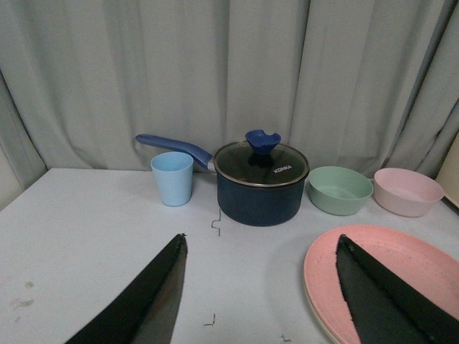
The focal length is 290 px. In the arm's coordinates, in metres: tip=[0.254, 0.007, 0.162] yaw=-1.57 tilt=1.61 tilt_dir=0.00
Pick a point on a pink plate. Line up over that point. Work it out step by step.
Pink plate: pixel (424, 266)
Going straight down, the gripper lands: below the image
Gap right in the image ~ 0.286 m
Gap up in the image ~ 0.221 m
Image right, in the arm's axes = (cos(yaw), sin(yaw)) = (cos(-1.57), sin(-1.57)) = (0.001, -1.000)
Image up, in the arm's axes = (-sin(yaw), cos(yaw)) = (1.000, 0.001)
Move = gap right * image right + gap up * image up = 0.286 * (0.001, -1.000) + 0.221 * (1.000, 0.001) = (0.221, -0.286) m
Goal = tip + move = (0.254, 0.007) + (0.221, -0.286) = (0.475, -0.279) m
Length of the move = sqrt(0.221**2 + (-0.286)**2) = 0.361 m
Lined up before the move (within 0.02 m)? 0.361 >= 0.02, so no
